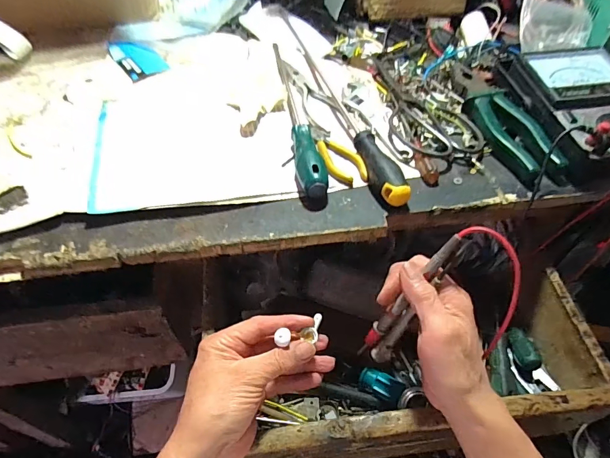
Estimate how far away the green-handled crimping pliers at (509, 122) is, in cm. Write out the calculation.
Opposite edges: (471, 71), (560, 184)
True size across the view: about 16.2 cm
Size in the image = sqrt((560 - 471)^2 + (184 - 71)^2) = 144 px
Focal length: about 400 px
Distance = focal length * true size / size in the image = 400 * 16.2 / 144 = 45.0 cm
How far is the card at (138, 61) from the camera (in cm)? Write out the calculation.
Opposite edges: (108, 44), (169, 68)
True size across the view: about 8.8 cm
Size in the image = sqrt((169 - 108)^2 + (68 - 44)^2) = 66 px
Distance = focal length * true size / size in the image = 400 * 8.8 / 66 = 53.3 cm
